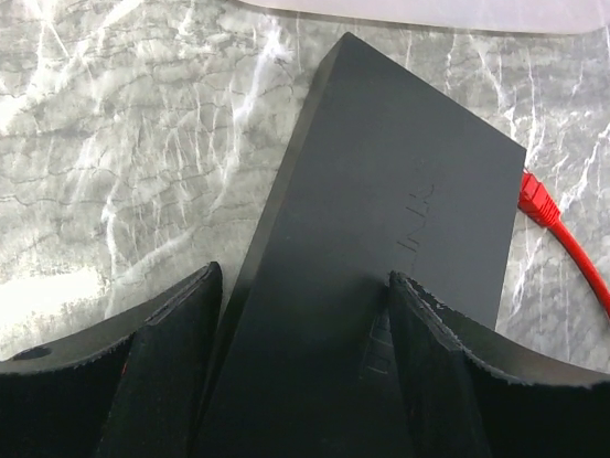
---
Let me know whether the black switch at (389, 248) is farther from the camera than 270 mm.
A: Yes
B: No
B
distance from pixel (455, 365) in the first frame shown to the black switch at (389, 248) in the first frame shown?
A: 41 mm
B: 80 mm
B
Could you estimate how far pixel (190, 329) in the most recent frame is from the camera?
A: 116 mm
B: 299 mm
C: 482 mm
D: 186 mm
A
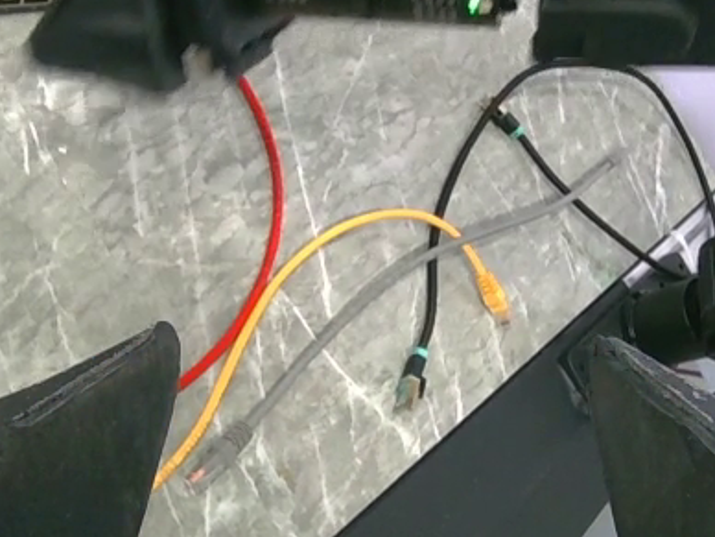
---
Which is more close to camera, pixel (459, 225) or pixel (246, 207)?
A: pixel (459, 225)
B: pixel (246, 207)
B
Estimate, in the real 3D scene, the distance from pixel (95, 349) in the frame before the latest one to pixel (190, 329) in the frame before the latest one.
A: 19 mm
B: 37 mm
B
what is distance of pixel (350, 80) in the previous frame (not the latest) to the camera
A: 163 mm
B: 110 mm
A
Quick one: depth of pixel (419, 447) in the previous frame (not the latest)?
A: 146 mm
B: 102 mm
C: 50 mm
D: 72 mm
B
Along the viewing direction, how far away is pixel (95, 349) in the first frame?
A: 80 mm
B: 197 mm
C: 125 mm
A
